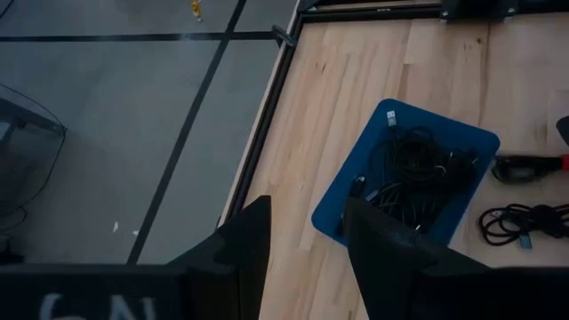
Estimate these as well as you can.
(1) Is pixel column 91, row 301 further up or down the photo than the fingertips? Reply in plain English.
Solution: Pixel column 91, row 301 is further down in the photo.
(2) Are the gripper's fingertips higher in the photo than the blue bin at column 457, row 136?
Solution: No.
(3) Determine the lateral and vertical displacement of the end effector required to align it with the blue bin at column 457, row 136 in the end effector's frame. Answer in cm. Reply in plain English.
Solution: Aligning the claw with the blue bin at column 457, row 136 in the gripper frame takes 26.4 centimetres to the right and 6.2 centimetres down.
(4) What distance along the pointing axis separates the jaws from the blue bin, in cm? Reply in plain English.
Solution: Depth-wise, along the approach, the blue bin lies in front of the fingers by 35.1 centimetres.
